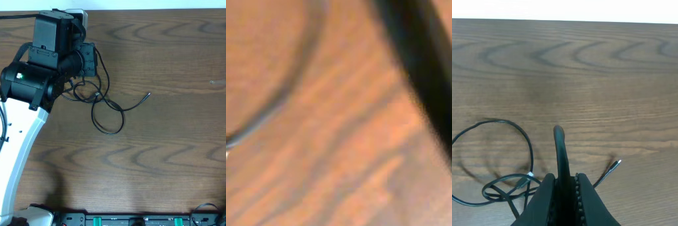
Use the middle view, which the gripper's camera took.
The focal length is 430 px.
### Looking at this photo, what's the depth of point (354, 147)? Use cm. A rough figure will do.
about 27cm

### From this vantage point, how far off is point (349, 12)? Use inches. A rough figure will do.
about 11in

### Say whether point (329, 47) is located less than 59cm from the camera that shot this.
yes

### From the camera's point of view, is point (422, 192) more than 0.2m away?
yes

